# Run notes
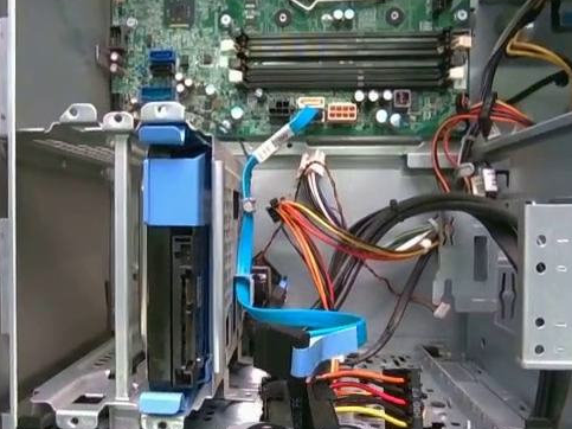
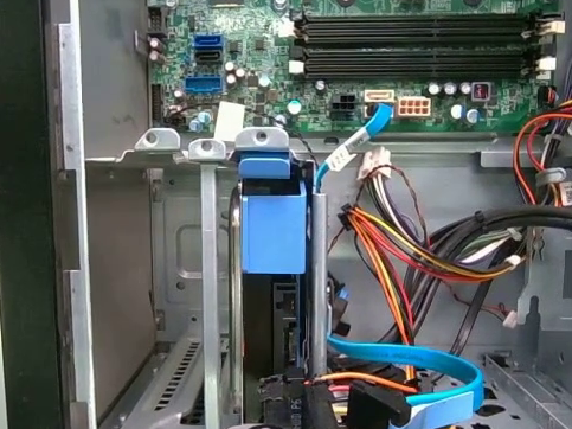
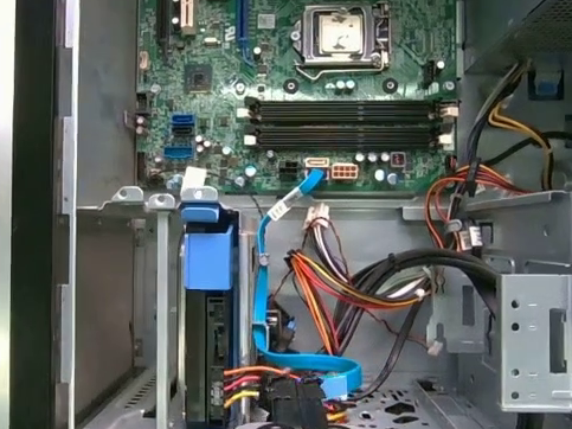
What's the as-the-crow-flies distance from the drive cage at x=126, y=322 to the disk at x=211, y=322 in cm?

Approximately 15.4 centimeters

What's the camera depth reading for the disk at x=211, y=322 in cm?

Approximately 22.3 centimeters

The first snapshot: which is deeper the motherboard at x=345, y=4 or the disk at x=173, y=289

The motherboard

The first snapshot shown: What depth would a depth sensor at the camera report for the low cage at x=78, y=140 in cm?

Approximately 21.2 centimeters

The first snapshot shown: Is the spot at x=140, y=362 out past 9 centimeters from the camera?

Yes

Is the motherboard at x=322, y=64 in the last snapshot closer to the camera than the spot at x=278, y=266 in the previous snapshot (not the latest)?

No

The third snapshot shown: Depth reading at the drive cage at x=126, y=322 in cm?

Approximately 34.7 centimeters

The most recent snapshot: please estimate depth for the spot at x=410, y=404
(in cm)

Approximately 33.3 centimeters

